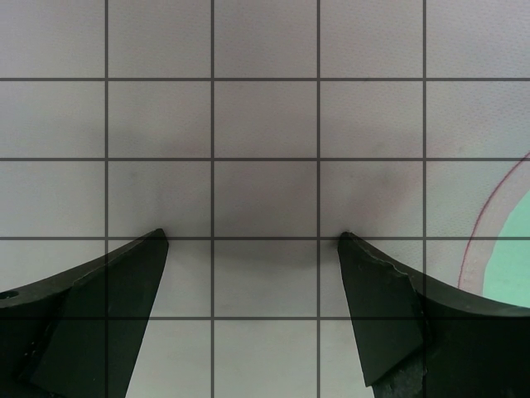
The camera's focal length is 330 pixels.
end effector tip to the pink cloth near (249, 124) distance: 0.052 m
